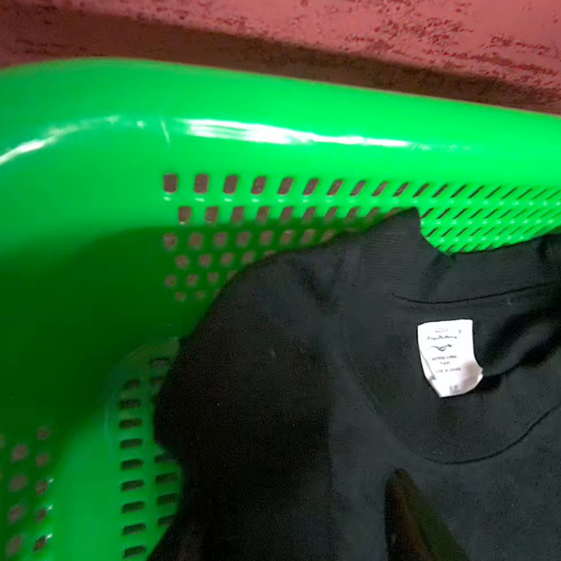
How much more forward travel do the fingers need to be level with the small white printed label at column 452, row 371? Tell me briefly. About 7.4 cm.
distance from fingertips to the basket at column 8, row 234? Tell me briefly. Around 8.6 cm, I'd say.
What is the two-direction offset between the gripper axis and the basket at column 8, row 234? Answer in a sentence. To center the basket at column 8, row 234 on the tool axis, the gripper moves 6.1 cm to the left and 5.9 cm up.
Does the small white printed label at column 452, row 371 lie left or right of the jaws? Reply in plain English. Right for the small white printed label at column 452, row 371.
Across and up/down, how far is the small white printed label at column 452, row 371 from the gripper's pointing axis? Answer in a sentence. Shift 6.6 cm to the right and 2.8 cm down.
